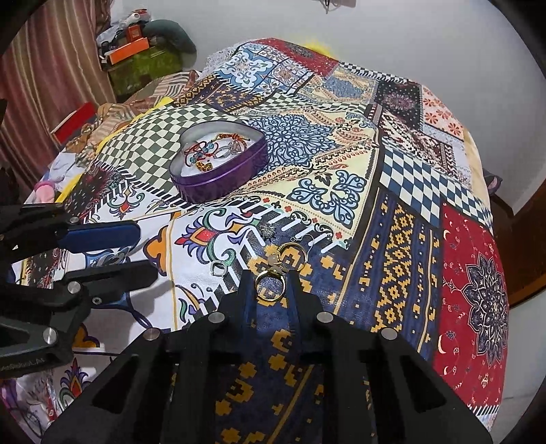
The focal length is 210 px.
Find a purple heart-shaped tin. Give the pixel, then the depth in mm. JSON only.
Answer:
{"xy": [225, 184], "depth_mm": 189}

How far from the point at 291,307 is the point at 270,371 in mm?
35

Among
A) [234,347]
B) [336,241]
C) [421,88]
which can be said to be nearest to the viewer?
[234,347]

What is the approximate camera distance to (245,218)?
14.1 centimetres

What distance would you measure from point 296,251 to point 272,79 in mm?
441

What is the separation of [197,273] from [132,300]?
0.047m

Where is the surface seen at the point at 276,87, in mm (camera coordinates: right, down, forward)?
(21, -304, 395)

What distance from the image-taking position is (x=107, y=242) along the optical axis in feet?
0.338

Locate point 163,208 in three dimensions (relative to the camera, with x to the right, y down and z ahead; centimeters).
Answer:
(-10.3, -1.7, 19.3)

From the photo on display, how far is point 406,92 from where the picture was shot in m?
0.422

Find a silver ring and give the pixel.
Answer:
(218, 268)

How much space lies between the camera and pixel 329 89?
43.5 cm

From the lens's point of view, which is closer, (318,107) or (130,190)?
(130,190)

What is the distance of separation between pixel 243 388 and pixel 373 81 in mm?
741

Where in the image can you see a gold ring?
(270, 287)

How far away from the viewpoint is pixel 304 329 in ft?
0.241

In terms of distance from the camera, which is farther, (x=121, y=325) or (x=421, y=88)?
(x=421, y=88)

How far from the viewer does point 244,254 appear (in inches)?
5.02

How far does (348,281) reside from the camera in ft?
0.383

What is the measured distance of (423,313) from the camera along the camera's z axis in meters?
0.107

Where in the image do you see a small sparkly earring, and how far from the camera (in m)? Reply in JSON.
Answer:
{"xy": [267, 231], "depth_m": 0.136}

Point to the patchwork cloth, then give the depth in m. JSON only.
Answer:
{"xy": [392, 222], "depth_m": 0.150}
